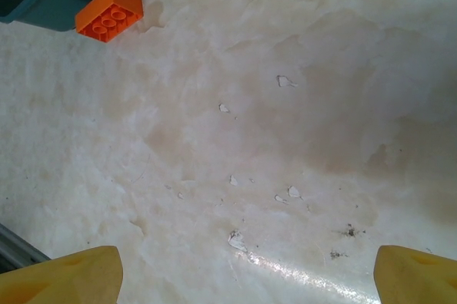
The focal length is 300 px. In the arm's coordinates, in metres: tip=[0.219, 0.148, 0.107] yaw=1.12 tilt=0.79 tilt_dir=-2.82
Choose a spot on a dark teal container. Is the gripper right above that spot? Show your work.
Dark teal container: pixel (48, 1)
Spot straight below the gripper: (345, 219)
Offset right in the picture ≈ -0.254 m
Offset up in the picture ≈ 0.190 m
Picture right, in the arm's axes = (cos(yaw), sin(yaw)) = (cos(1.12), sin(1.12)) = (0.436, 0.900)
Picture up, in the arm's axes = (-sin(yaw), cos(yaw)) = (-0.900, 0.436)
Move = offset right × picture right + offset up × picture up = -0.254 × (0.436, 0.900) + 0.190 × (-0.900, 0.436) = (-0.282, -0.146) m
Goal = tip + move = (0.219, 0.148) + (-0.282, -0.146) = (-0.063, 0.002) m
Distance to move = √((-0.282)² + (-0.146)²) = 0.318 m
Lined up (within 0.02 m)? 0.318 ≥ 0.02, so no
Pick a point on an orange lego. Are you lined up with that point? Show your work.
Orange lego: pixel (117, 8)
Spot straight below the gripper: (345, 219)
Offset right in the picture ≈ -0.188 m
Offset up in the picture ≈ 0.176 m
Picture right, in the arm's axes = (cos(yaw), sin(yaw)) = (cos(1.12), sin(1.12)) = (0.436, 0.900)
Picture up, in the arm's axes = (-sin(yaw), cos(yaw)) = (-0.900, 0.436)
Move = offset right × picture right + offset up × picture up = -0.188 × (0.436, 0.900) + 0.176 × (-0.900, 0.436) = (-0.240, -0.092) m
Goal = tip + move = (0.219, 0.148) + (-0.240, -0.092) = (-0.021, 0.056) m
Distance to move = √((-0.240)² + (-0.092)²) = 0.257 m
Lined up (within 0.02 m)? 0.257 ≥ 0.02, so no
